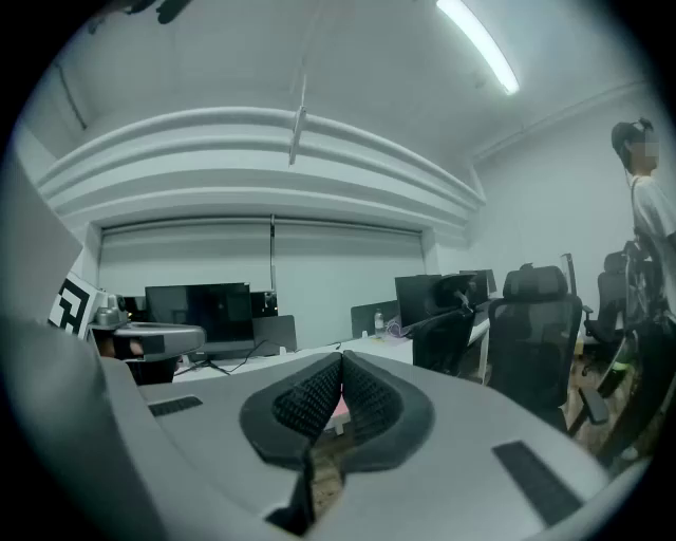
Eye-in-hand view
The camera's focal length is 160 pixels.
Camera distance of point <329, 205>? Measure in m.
roughly 1.334 m
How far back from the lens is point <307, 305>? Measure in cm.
roughly 134.5 cm
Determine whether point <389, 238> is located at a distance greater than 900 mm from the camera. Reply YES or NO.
YES
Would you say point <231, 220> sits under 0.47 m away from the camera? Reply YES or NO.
NO
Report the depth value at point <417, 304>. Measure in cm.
roughly 100.7 cm
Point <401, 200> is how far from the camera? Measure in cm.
roughly 161.6 cm
